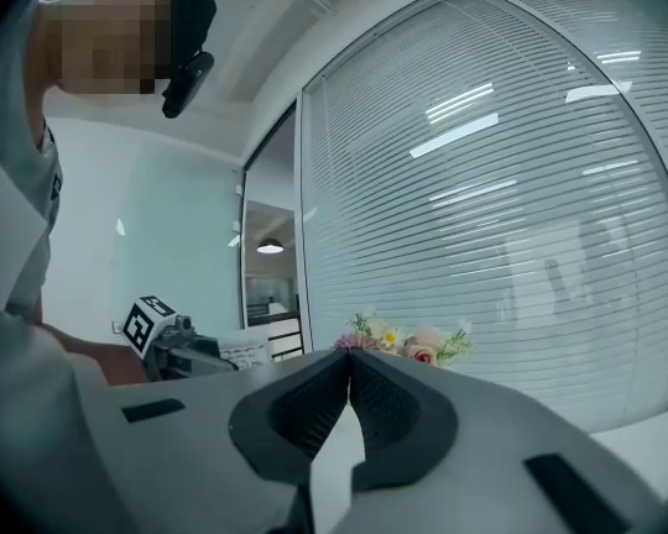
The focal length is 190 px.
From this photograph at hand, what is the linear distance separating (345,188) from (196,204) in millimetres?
1292

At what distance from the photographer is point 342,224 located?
60.9cm

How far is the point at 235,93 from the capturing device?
1.53m

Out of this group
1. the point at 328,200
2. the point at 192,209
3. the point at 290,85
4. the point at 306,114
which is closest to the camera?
the point at 328,200

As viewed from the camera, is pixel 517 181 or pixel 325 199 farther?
pixel 325 199

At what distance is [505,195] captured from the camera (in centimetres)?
27.5

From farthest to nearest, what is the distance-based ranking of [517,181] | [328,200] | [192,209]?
1. [192,209]
2. [328,200]
3. [517,181]

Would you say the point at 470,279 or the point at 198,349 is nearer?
the point at 198,349

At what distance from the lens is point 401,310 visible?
454 millimetres

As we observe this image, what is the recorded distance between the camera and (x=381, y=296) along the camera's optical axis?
1.633 ft

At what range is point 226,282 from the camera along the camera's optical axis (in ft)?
4.44

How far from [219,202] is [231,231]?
0.886 ft

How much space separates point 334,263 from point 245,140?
178.7cm

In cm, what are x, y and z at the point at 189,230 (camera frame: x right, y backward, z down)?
(-107.1, -119.8, -25.1)

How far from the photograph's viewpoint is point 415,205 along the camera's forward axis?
0.43 m

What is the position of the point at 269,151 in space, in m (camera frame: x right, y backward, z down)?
(-0.548, -1.334, -0.932)

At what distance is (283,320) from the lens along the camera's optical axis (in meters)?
1.94

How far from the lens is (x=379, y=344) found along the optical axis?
0.19 meters

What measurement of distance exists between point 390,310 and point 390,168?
1.318 feet

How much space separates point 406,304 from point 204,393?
0.46m

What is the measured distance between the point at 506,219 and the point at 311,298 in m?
0.64

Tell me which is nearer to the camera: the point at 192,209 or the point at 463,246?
the point at 463,246

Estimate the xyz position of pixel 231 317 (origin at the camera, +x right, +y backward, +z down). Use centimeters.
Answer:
(-77.9, -133.8, 38.7)
